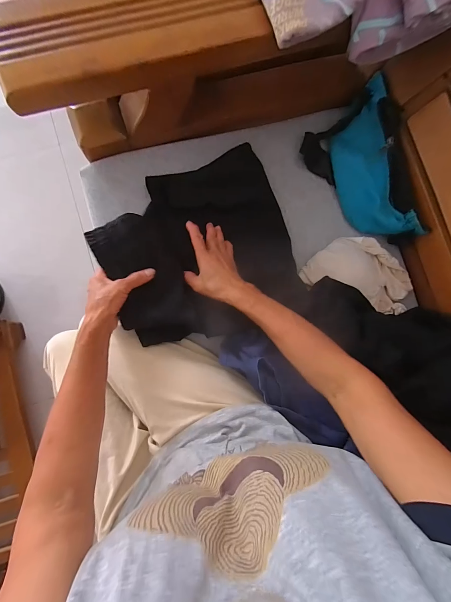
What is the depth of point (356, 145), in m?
0.423
